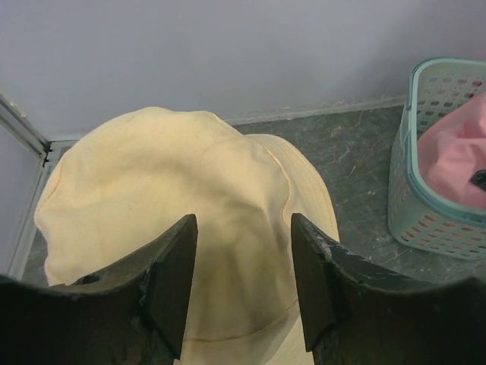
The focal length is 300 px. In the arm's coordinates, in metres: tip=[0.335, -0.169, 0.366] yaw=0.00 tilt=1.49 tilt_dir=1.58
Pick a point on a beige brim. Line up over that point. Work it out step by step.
Beige brim: pixel (260, 345)
Going straight down, the gripper lands at: (242, 220)
Gap right in the image ≈ 0.007 m
Gap up in the image ≈ -0.052 m
Image right, in the arm's axes = (cos(yaw), sin(yaw)) = (cos(0.00), sin(0.00)) = (1.000, 0.000)
Image up, in the arm's axes = (-sin(yaw), cos(yaw)) = (0.000, 1.000)
Move = gap right × image right + gap up × image up = 0.007 × (1.000, 0.000) + (-0.052) × (0.000, 1.000) = (0.007, -0.052) m
Goal = tip + move = (0.335, -0.169) + (0.007, -0.052) = (0.342, -0.221) m
Distance to move = √(0.007² + (-0.052)²) = 0.052 m
Lined up before the move (within 0.02 m)? 0.052 ≥ 0.02, so no
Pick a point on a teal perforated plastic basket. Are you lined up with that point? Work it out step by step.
Teal perforated plastic basket: pixel (426, 220)
Going straight down, the gripper lands at: (242, 220)
Gap right in the image ≈ 0.230 m
Gap up in the image ≈ 0.111 m
Image right, in the arm's axes = (cos(yaw), sin(yaw)) = (cos(0.00), sin(0.00)) = (1.000, 0.000)
Image up, in the arm's axes = (-sin(yaw), cos(yaw)) = (0.000, 1.000)
Move = gap right × image right + gap up × image up = 0.230 × (1.000, 0.000) + 0.111 × (0.000, 1.000) = (0.230, 0.111) m
Goal = tip + move = (0.335, -0.169) + (0.230, 0.111) = (0.565, -0.058) m
Distance to move = √(0.230² + 0.111²) = 0.255 m
Lined up (within 0.02 m)? 0.255 ≥ 0.02, so no
